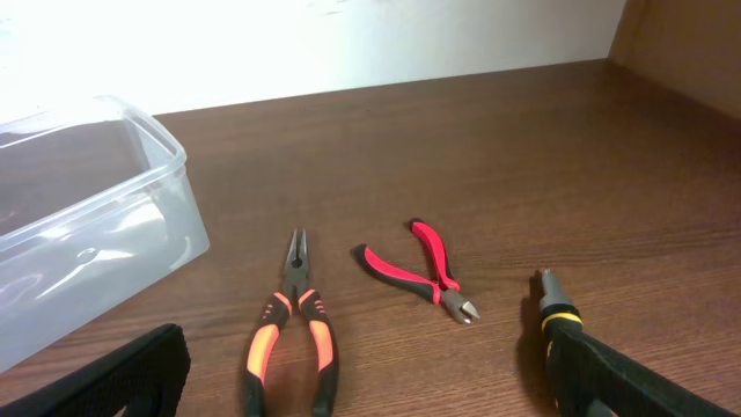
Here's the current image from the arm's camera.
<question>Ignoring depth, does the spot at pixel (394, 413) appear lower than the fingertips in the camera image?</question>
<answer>yes</answer>
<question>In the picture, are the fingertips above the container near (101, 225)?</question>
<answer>no</answer>
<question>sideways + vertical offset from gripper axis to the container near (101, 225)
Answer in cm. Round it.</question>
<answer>left: 18 cm, then down: 5 cm</answer>
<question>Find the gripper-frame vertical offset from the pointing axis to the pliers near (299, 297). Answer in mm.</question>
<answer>down: 107 mm</answer>
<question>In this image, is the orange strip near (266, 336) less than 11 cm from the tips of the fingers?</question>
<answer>no</answer>
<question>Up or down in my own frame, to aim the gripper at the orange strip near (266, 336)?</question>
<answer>down</answer>
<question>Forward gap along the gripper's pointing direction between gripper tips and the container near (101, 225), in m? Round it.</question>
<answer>0.15 m</answer>
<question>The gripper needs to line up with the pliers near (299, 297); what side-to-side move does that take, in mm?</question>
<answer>left: 52 mm</answer>
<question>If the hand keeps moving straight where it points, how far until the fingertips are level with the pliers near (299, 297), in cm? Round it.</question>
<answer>16 cm</answer>
